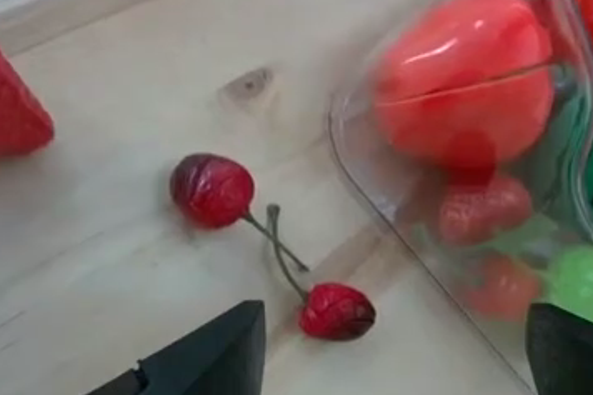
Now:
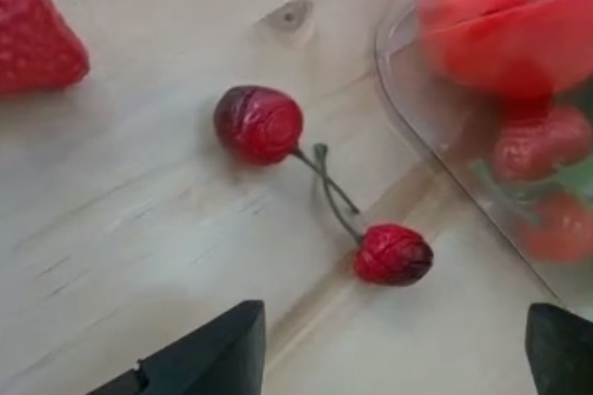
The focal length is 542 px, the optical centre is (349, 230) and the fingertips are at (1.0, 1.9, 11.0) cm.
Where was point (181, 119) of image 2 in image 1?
[139, 180]
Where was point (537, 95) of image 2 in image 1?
[480, 166]
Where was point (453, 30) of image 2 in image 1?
[402, 105]
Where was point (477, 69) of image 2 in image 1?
[423, 140]
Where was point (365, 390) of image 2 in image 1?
out of view
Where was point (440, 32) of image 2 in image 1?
[390, 106]
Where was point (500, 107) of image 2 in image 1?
[446, 174]
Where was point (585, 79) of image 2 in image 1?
[522, 153]
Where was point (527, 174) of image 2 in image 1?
[466, 238]
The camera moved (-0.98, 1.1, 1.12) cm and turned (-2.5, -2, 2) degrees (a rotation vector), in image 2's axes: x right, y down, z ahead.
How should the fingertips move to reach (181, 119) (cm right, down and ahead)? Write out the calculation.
Same point in image 1: (139, 180)
Lens distortion: small
Corrected for the turn = (139, 180) rotated by (2.5, 2, -2) degrees = (158, 164)
Shift in y = 164 - 119 = 45 px
Pixels from centre = 164 - 230 = -66 px
Depth = (focal length * move down - pixels from centre * move ahead) / shift = (542 * 1.1 - (-66) * 1.12) / 45 = (596.2 - (-73.92)) / 45 = 670.12 / 45 = 14.9 cm
Right of the camera = (x - centre x) * depth / focal length = (181 - 349) * 14.9 / 542 = -4.6 cm
Down from the camera = (y - centre y) * depth / focal length = (119 - 230) * 14.9 / 542 = -3.1 cm
Offset = (right, down, depth) - fingertips = (-4.6, -3.1, 14.9) - (1.0, 1.9, 11.0) = (-5.6, -5.0, 3.9) cm
If I closed now, would that point be between the fingertips? no
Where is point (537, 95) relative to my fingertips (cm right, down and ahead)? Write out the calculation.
Same point in image 1: (480, 166)
Lens distortion: small
Corrected for the turn = (480, 166) rotated by (2.5, 2, -2) degrees = (498, 136)
Shift in y = 136 - 95 = 41 px
Pixels from centre = 136 - 230 = -94 px
Depth = (focal length * move down - pixels from centre * move ahead) / shift = (542 * 1.1 - (-94) * 1.12) / 41 = (596.2 - (-105.28)) / 41 = 701.48 / 41 = 17.1 cm
Right of the camera = (x - centre x) * depth / focal length = (537 - 349) * 17.1 / 542 = 5.9 cm
Down from the camera = (y - centre y) * depth / focal length = (95 - 230) * 17.1 / 542 = -4.3 cm
Offset = (right, down, depth) - fingertips = (5.9, -4.3, 17.1) - (1.0, 1.9, 11.0) = (4.9, -6.2, 6.1) cm
If I closed now, would that point be between the fingertips? no
